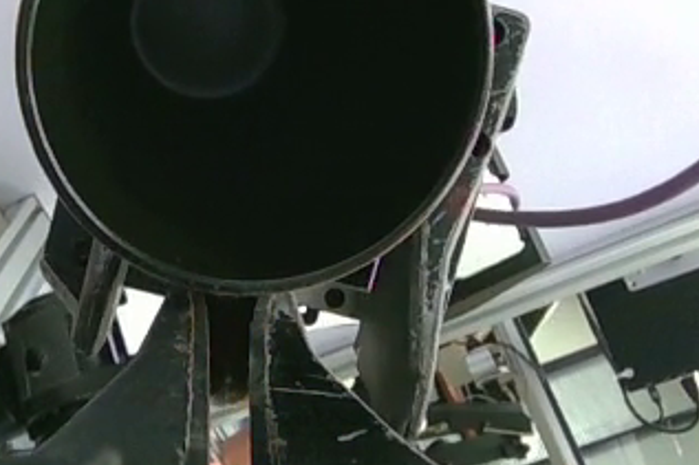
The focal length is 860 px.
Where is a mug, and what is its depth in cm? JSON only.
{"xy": [256, 47], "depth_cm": 17.1}
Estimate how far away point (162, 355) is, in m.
0.11
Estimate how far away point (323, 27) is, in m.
0.16
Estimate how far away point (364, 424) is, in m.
0.09
